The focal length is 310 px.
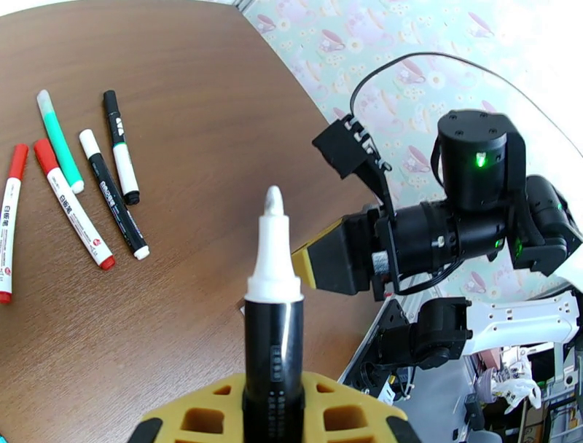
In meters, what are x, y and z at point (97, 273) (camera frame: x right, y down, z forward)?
(-0.155, 0.036, 0.231)

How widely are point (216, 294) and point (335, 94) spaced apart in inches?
21.20

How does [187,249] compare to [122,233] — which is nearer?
[122,233]

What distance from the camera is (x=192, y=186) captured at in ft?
1.09

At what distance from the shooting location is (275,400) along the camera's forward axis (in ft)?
0.21

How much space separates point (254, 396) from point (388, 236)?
0.583ft

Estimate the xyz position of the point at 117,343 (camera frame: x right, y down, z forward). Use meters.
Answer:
(-0.133, 0.094, 0.220)

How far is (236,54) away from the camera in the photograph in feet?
1.62

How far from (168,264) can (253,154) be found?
0.670ft

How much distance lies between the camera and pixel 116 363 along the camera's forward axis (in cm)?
21.2

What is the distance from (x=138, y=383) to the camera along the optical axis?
0.22 metres

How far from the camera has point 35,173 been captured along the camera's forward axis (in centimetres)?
21.5

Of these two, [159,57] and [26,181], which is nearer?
[26,181]

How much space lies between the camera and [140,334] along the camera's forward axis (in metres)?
0.24

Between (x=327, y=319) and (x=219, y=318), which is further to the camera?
(x=327, y=319)

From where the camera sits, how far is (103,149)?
0.27m

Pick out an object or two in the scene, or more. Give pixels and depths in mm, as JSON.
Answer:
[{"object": "uncapped black pen", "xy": [274, 305], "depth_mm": 66}]

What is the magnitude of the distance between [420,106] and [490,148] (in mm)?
468
